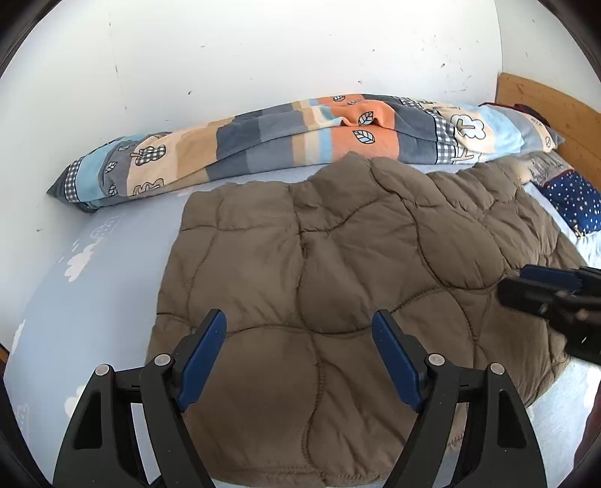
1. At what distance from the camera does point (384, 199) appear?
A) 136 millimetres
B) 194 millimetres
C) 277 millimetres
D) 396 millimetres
B) 194 millimetres
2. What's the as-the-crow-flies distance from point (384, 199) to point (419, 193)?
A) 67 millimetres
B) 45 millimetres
B) 45 millimetres
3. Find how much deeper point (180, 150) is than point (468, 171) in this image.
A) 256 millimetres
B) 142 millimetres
A) 256 millimetres
